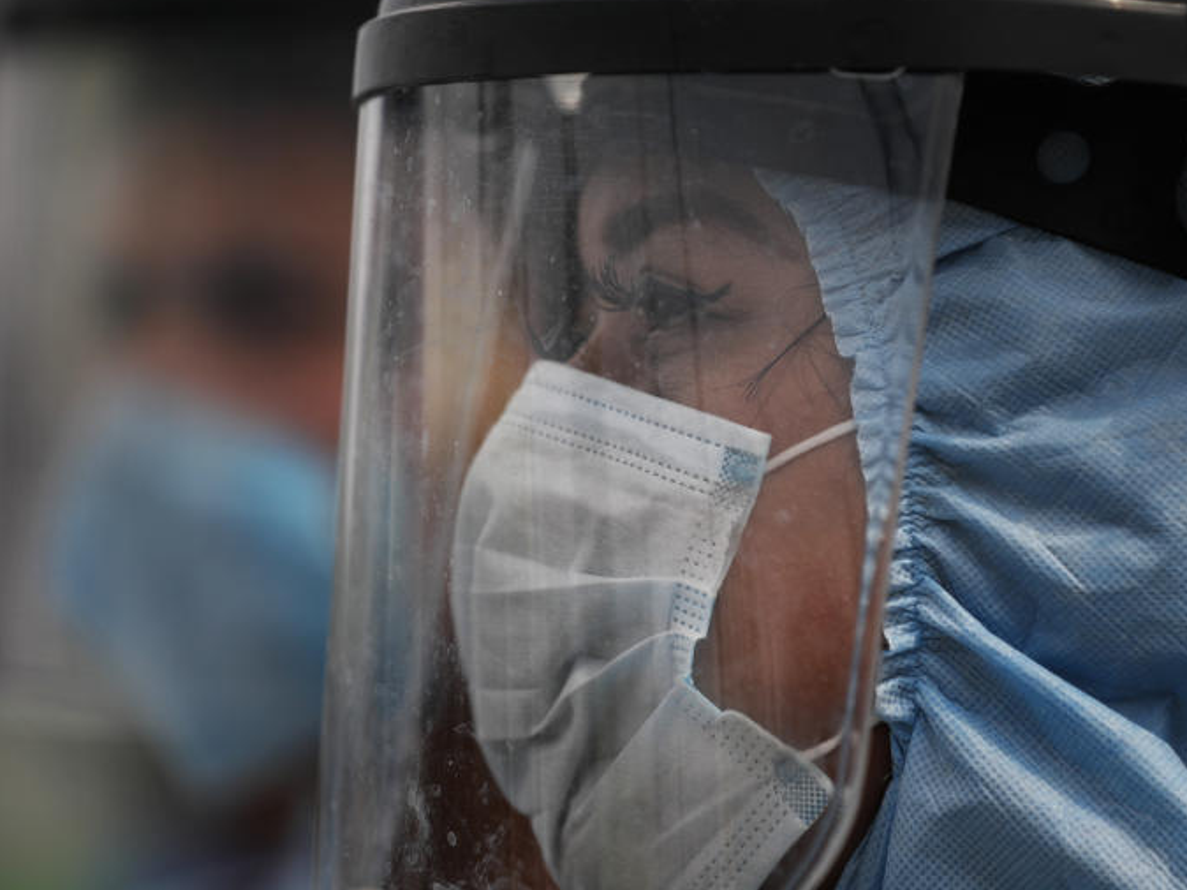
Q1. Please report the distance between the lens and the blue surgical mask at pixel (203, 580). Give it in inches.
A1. 37.4 in

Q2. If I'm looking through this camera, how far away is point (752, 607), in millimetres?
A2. 448 mm

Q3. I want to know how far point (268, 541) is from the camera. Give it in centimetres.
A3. 93.0 cm

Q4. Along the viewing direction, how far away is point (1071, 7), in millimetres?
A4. 413 mm

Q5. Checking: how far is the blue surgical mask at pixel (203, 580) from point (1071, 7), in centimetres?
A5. 57.5 cm

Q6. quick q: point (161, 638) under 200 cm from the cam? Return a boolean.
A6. True

